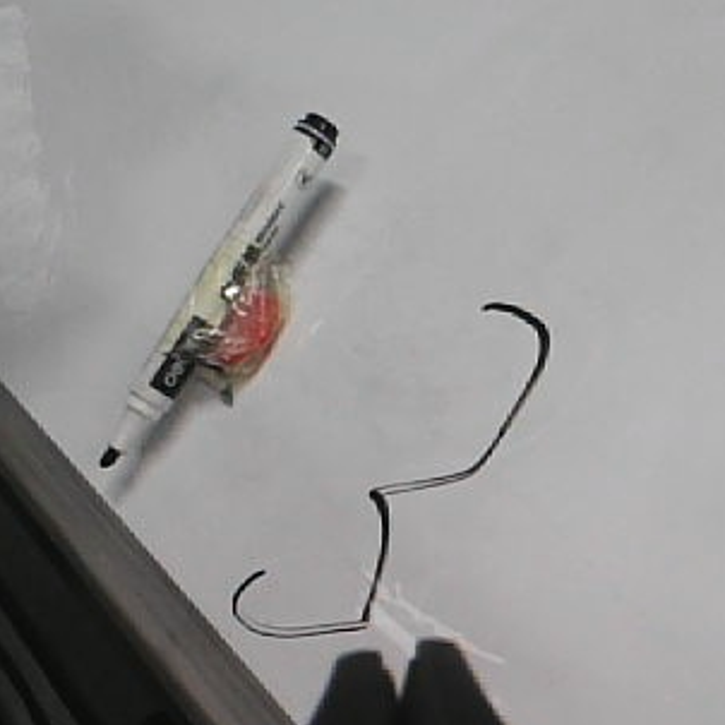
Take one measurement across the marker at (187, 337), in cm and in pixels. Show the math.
Physical size ≈ 13.7 cm
Endpoints: (107, 467), (324, 118)
Size in the image = √((324 − 107)² + (467 − 118)²) = 411 px
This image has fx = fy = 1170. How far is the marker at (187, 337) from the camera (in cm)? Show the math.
Depth = focal length × physical size ÷ size in the image = 1170 × 13.7 ÷ 411 = 39.0 cm
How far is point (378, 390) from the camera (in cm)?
36.6
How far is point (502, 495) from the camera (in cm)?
32.6
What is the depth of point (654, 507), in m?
0.30
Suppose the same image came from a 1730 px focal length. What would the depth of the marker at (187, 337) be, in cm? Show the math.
Depth = focal length × physical size ÷ size in the image = 1730 × 13.7 ÷ 411 = 57.7 cm
